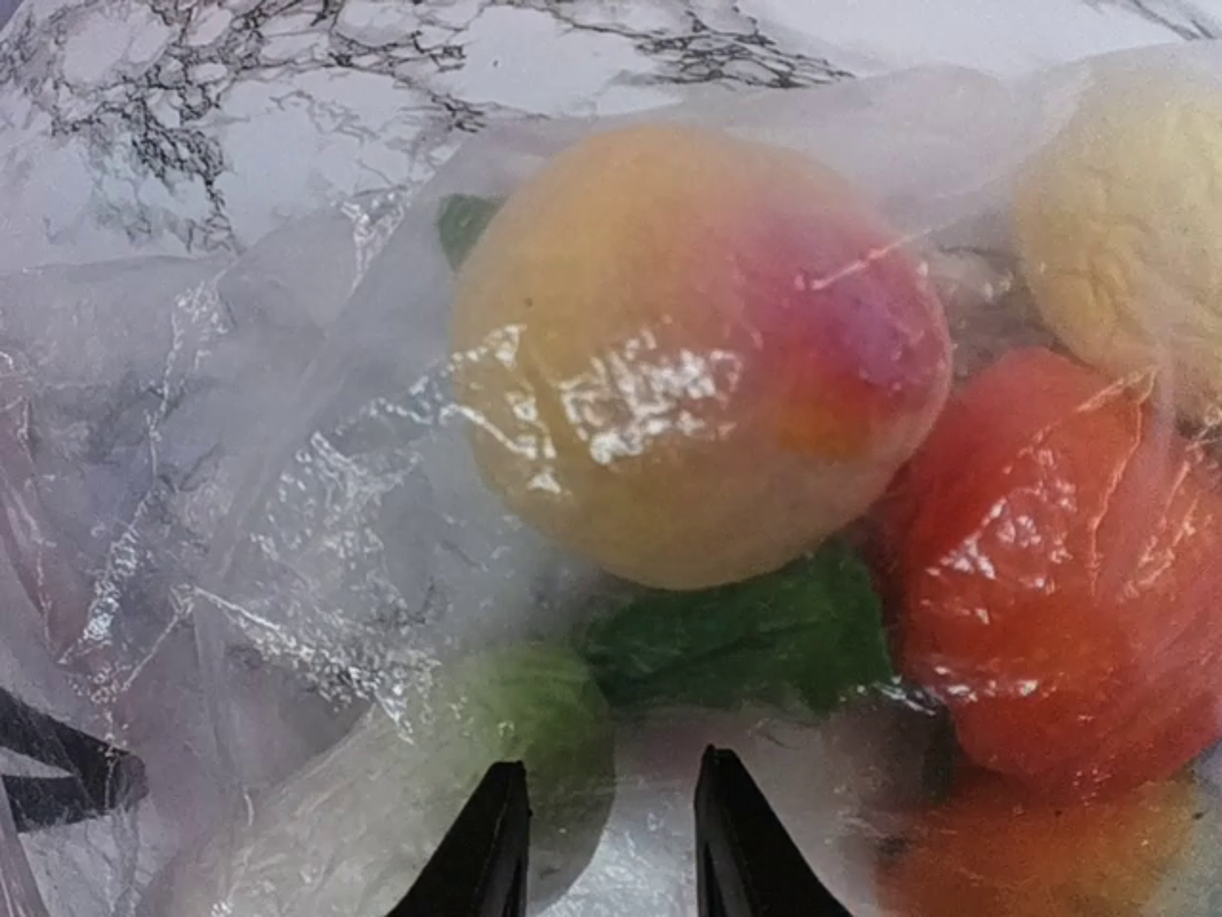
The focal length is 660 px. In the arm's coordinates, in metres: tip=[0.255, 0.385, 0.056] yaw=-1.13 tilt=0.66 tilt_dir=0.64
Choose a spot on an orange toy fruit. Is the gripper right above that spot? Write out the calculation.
Orange toy fruit: pixel (1079, 650)
Where the gripper would land: (635, 726)
Offset right in the image ~ 0.068 m
Offset up in the image ~ 0.020 m
Image right, in the arm's axes = (cos(yaw), sin(yaw)) = (cos(-1.13), sin(-1.13)) = (0.427, -0.904)
Image up, in the arm's axes = (-sin(yaw), cos(yaw)) = (0.904, 0.427)
Move = offset right * image right + offset up * image up = 0.068 * (0.427, -0.904) + 0.020 * (0.904, 0.427) = (0.047, -0.053) m
New position = tip + move = (0.255, 0.385) + (0.047, -0.053) = (0.302, 0.332) m
Length of the move = sqrt(0.047**2 + (-0.053)**2) = 0.071 m
Lined up (within 0.02 m)? 0.071 >= 0.02, so no
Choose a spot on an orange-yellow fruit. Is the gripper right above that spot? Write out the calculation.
Orange-yellow fruit: pixel (701, 352)
Where the gripper would land: (635, 726)
Offset right in the image ~ 0.014 m
Offset up in the image ~ 0.061 m
Image right, in the arm's axes = (cos(yaw), sin(yaw)) = (cos(-1.13), sin(-1.13)) = (0.427, -0.904)
Image up, in the arm's axes = (-sin(yaw), cos(yaw)) = (0.904, 0.427)
Move = offset right * image right + offset up * image up = 0.014 * (0.427, -0.904) + 0.061 * (0.904, 0.427) = (0.061, 0.013) m
New position = tip + move = (0.255, 0.385) + (0.061, 0.013) = (0.316, 0.398) m
Length of the move = sqrt(0.061**2 + 0.013**2) = 0.062 m
Lined up (within 0.02 m)? 0.062 >= 0.02, so no
